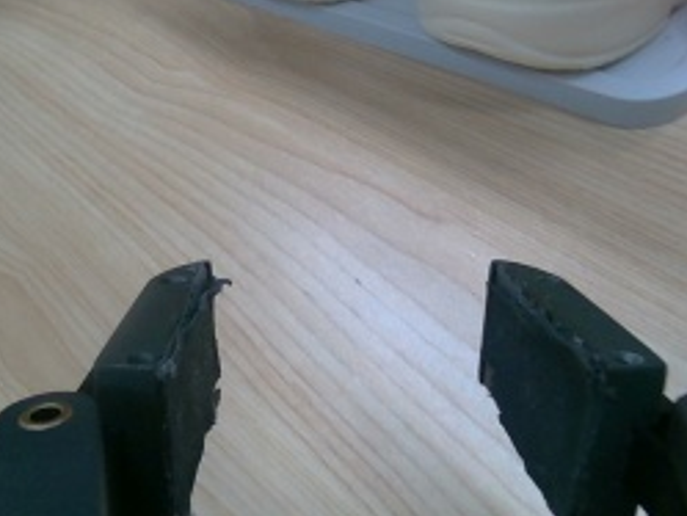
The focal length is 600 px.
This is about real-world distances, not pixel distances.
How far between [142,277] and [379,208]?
9.2cm

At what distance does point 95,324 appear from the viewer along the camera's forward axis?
0.22 meters

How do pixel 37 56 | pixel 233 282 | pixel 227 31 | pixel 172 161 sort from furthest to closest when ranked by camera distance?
pixel 37 56 > pixel 227 31 > pixel 172 161 > pixel 233 282

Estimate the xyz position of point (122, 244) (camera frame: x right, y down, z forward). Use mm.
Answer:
(-88, -5, 234)

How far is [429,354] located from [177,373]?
11.8 cm

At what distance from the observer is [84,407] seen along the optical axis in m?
0.07

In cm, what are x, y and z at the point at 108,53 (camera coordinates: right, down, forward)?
(-12.2, -10.6, 30.7)

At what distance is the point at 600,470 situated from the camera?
0.07 meters

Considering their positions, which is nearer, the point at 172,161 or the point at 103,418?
the point at 103,418

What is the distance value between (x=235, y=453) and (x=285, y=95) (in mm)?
151

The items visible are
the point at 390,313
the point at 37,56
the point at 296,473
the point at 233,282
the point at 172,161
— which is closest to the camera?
the point at 296,473

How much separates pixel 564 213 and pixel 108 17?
267 mm

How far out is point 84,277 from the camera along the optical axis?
0.752 ft

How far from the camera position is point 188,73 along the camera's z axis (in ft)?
0.92

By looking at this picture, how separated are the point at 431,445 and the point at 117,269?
0.14 meters

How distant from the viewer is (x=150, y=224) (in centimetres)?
23.6

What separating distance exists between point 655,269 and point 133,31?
0.887 feet

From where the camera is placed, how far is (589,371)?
0.239ft

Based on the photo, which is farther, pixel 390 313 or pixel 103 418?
pixel 390 313

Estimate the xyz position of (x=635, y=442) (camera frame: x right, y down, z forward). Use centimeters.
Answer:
(3.5, 2.2, 7.4)

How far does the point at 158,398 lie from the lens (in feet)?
0.23

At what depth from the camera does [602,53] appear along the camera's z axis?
198 mm

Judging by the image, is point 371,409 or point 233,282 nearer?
point 371,409
